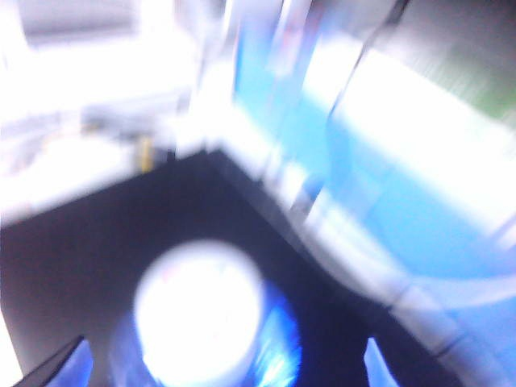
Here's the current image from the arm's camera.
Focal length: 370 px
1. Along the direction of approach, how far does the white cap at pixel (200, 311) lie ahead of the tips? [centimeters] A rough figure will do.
approx. 13 cm
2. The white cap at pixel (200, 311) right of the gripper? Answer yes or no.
no
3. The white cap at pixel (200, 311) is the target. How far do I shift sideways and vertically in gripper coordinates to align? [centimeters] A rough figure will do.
4 cm left, 15 cm down
